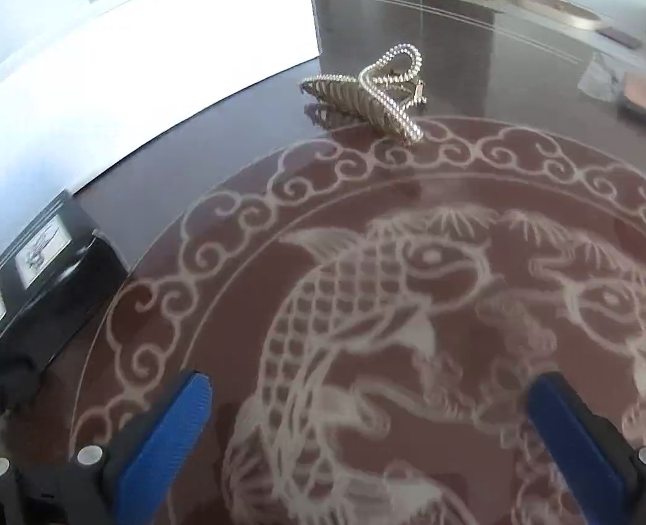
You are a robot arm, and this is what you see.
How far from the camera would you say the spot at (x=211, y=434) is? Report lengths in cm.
11.7cm
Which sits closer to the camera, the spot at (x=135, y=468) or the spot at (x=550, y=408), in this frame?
The spot at (x=135, y=468)
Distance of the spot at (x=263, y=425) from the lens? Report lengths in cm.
11.7cm
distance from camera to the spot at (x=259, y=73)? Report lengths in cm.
26.2cm
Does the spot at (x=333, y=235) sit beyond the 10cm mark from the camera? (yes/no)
Yes
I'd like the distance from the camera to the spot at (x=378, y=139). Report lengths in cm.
19.8cm
